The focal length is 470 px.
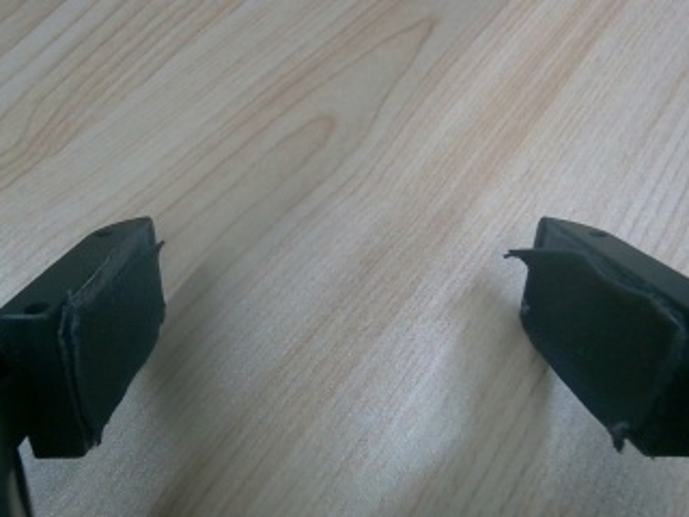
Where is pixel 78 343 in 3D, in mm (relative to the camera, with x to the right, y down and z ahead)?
(-37, 12, 62)

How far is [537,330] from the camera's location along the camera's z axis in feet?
0.327

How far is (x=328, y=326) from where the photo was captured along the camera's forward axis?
104mm

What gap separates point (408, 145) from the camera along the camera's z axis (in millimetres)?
124

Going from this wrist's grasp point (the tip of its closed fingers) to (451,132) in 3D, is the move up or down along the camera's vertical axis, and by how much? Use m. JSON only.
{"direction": "up", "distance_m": 0.040}

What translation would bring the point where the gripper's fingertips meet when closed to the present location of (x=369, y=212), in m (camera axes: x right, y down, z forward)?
(0.004, -0.018, 0.003)

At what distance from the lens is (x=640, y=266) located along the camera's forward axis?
7.6 centimetres

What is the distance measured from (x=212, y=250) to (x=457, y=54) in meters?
0.092

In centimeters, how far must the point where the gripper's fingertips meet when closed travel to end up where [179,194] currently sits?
4.8

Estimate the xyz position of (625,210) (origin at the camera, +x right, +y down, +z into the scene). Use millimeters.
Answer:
(70, -12, 122)

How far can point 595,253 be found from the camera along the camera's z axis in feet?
0.267

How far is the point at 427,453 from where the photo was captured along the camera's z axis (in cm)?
9.6

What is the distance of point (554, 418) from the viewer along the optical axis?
10.1cm

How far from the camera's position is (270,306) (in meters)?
0.104

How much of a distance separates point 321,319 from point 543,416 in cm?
5.1

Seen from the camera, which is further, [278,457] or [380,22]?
[380,22]

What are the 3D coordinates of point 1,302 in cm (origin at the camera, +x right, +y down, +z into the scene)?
(-7.7, 1.0, 9.8)

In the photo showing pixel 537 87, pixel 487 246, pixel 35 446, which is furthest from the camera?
pixel 537 87

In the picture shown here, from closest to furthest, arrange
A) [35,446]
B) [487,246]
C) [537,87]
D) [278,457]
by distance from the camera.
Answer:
[35,446] → [278,457] → [487,246] → [537,87]

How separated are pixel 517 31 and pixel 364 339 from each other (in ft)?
0.352

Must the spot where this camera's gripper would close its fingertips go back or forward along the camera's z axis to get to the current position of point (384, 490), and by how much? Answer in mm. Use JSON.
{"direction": "back", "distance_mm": 21}

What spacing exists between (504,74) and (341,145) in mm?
54

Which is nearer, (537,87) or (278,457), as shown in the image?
(278,457)

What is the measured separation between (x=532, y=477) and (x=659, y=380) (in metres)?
0.039

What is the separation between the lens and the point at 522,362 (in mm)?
105

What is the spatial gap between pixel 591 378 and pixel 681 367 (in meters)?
0.016
